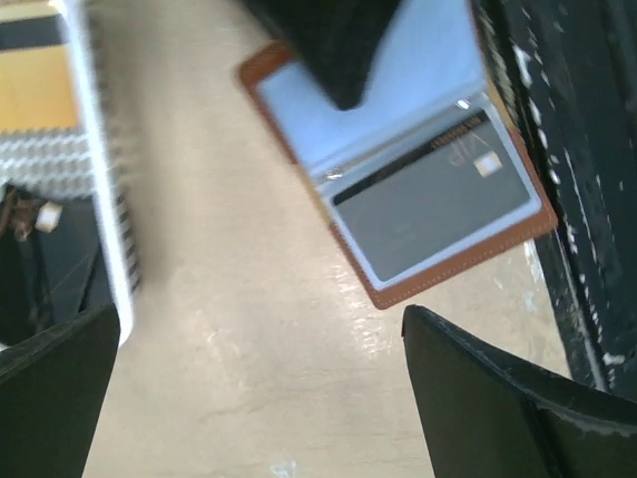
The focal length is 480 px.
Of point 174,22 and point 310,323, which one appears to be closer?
point 174,22

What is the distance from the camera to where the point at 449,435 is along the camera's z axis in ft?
0.36

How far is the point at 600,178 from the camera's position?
0.820 feet

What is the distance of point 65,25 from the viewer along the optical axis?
0.20 metres

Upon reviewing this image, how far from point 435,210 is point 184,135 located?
0.14 m

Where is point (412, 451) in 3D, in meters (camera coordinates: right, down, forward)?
(0.057, 0.130, 0.297)

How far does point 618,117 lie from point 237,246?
0.20 m

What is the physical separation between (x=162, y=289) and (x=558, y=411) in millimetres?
233

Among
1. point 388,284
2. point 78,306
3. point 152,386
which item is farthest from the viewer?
point 152,386

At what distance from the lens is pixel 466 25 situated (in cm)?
20.8

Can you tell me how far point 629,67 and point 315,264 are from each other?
179 millimetres

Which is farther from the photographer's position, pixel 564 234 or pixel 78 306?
pixel 564 234

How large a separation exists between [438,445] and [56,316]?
19.7 cm

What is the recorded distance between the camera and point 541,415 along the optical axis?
0.07 metres

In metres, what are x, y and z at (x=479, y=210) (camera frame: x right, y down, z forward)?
(0.080, -0.015, 0.247)

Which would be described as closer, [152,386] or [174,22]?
[174,22]

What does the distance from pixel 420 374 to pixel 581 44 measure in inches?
7.48

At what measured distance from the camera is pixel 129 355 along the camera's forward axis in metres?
0.28

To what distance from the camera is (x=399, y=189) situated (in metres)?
0.24

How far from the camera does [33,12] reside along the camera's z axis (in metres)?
0.20

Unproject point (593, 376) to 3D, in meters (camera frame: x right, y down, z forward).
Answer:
(0.155, 0.078, 0.281)

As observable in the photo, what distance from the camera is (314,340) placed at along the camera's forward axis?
277 millimetres

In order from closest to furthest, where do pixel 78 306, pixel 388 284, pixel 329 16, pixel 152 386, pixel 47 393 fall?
pixel 47 393 → pixel 329 16 → pixel 78 306 → pixel 388 284 → pixel 152 386
